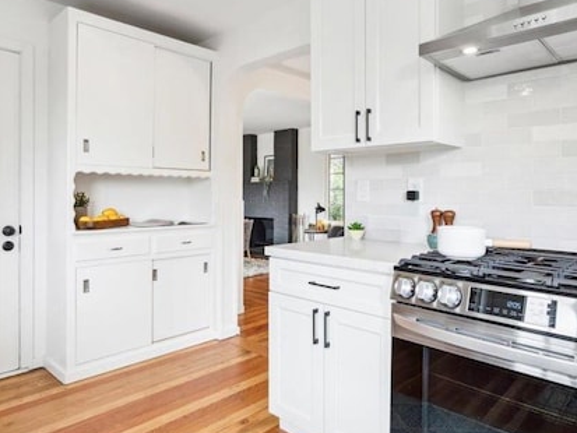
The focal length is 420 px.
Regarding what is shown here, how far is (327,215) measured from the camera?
27.4 feet

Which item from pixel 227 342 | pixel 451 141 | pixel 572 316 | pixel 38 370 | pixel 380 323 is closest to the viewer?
pixel 572 316

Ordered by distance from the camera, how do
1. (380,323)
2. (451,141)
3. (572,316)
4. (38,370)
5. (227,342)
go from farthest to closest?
(227,342)
(38,370)
(451,141)
(380,323)
(572,316)

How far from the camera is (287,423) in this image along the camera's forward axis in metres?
2.18

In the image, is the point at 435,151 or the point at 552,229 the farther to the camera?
the point at 435,151

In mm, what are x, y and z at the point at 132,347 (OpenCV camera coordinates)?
(-1118, 923, 3064)

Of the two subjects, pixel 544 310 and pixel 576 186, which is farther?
pixel 576 186

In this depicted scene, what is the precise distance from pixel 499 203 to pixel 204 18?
2.53m

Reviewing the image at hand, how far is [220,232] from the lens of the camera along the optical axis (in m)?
3.58

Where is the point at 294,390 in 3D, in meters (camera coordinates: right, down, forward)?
(0.03, 0.83, 2.07)

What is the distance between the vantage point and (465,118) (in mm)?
2091

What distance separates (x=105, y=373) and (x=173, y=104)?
1990 mm

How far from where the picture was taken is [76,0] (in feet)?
9.47

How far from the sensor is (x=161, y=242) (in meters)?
3.18

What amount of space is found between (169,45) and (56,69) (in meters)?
0.82

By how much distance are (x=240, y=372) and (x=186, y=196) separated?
162cm

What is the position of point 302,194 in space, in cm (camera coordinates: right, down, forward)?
(28, -46, 865)

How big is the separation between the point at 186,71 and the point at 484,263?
2.68 metres

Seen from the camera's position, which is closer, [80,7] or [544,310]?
[544,310]

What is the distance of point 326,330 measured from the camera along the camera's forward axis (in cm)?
189

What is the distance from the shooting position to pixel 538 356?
1.25m

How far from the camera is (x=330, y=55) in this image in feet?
7.20

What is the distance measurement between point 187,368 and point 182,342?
392 millimetres
